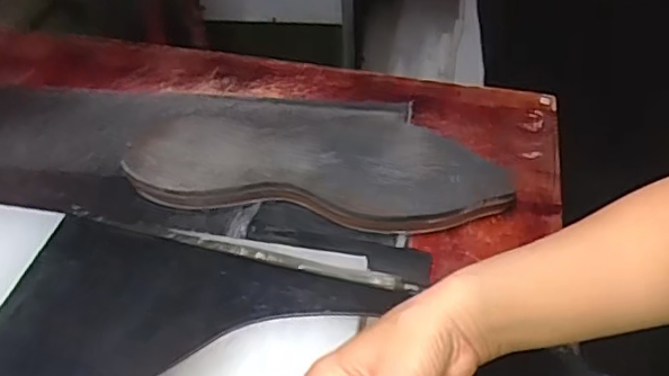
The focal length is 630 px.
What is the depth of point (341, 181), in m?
0.514
